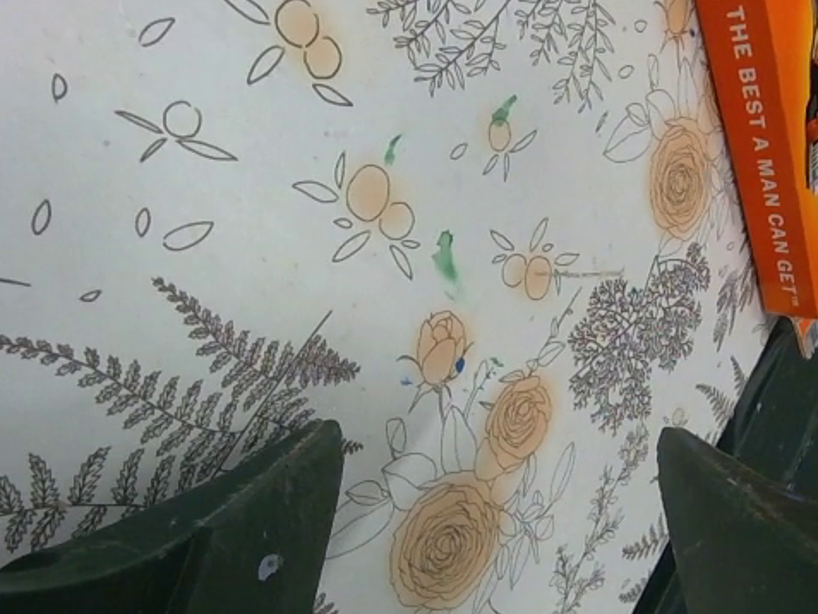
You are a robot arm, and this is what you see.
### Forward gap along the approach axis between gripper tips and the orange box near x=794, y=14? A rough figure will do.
About 6 inches.

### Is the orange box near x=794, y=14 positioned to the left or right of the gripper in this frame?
Right.

